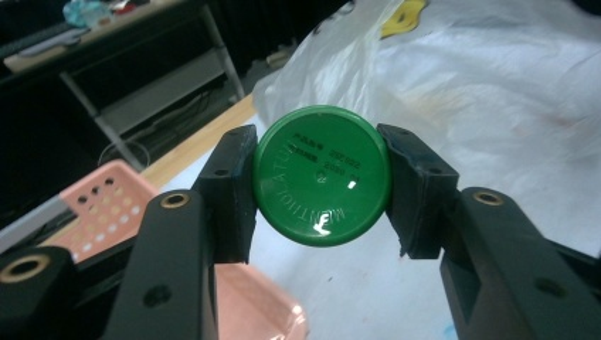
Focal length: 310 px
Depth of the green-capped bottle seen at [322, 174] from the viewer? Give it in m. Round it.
~0.10 m

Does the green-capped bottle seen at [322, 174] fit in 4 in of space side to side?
yes

